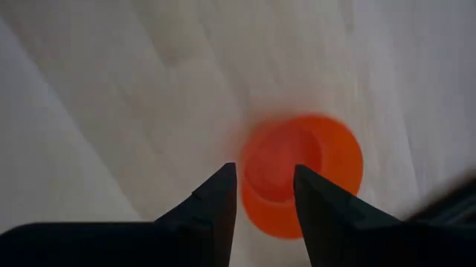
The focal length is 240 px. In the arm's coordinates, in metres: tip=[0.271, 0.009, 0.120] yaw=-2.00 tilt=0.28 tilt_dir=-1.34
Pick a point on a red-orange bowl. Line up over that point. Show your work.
Red-orange bowl: at (282, 159)
Spot straight below the gripper: (221, 129)
Offset right in the image ≈ 0.065 m
Offset up in the image ≈ -0.034 m
Image right, in the arm's axes = (cos(yaw), sin(yaw)) = (cos(-2.00), sin(-2.00)) = (-0.416, -0.909)
Image up, in the arm's axes = (-sin(yaw), cos(yaw)) = (0.909, -0.416)
Move = offset right · image right + offset up · image up = 0.065 · (-0.416, -0.909) + (-0.034) · (0.909, -0.416) = (-0.058, -0.045) m
Target = tip + move = (0.271, 0.009) + (-0.058, -0.045) = (0.213, -0.036) m
Length of the move = √((-0.058)² + (-0.045)²) = 0.073 m
Lined up already (within 0.02 m)? 0.073 ≥ 0.02, so no
